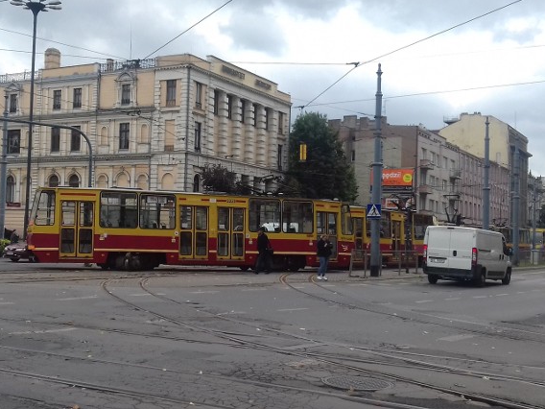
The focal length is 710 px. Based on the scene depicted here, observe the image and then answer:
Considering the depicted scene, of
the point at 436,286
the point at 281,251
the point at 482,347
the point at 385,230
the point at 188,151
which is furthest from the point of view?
the point at 188,151

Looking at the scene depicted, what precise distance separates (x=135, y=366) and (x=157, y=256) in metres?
19.8

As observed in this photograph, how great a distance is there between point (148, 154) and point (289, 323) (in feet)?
157

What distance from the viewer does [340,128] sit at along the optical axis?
261 feet

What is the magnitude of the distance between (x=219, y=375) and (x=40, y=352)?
2.64 meters

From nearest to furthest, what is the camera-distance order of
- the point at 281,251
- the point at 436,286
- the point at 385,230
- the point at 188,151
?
the point at 436,286, the point at 281,251, the point at 385,230, the point at 188,151

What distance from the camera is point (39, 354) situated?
9.25m

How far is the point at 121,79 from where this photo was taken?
60.8 metres

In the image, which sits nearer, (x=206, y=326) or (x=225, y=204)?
(x=206, y=326)

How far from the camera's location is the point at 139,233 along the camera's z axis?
90.7ft

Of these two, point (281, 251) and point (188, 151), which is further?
point (188, 151)

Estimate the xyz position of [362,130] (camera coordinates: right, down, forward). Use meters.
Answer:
(9.99, -8.31, 79.83)

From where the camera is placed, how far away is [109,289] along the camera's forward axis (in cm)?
1894

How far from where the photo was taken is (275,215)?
31.2 meters

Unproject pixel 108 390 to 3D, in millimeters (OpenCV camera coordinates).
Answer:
(-1723, 1956, 7428)

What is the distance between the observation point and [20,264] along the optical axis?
3047 cm

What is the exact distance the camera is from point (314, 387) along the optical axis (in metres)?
8.08

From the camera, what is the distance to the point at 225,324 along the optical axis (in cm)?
1317

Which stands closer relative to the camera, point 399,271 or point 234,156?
point 399,271

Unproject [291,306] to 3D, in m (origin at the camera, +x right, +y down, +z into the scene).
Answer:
(0.43, 2.40, 16.76)

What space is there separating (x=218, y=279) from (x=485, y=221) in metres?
25.7

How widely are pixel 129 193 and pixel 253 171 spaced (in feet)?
128

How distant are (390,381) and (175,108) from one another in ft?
169
